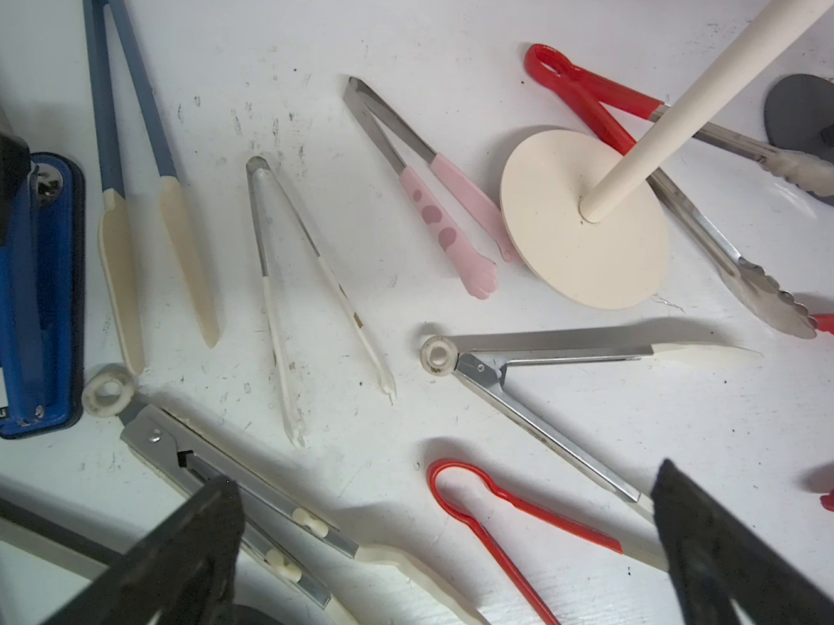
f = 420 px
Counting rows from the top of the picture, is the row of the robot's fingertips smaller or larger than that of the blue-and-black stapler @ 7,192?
larger
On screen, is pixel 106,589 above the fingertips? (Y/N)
N
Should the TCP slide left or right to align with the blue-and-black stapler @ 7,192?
left
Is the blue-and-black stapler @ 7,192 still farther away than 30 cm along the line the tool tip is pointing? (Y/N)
N
